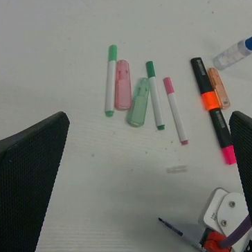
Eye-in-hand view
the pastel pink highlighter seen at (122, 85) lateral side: left
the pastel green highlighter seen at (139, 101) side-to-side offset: left: 25mm
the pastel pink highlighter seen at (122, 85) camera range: 442mm
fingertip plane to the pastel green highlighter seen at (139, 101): 201mm
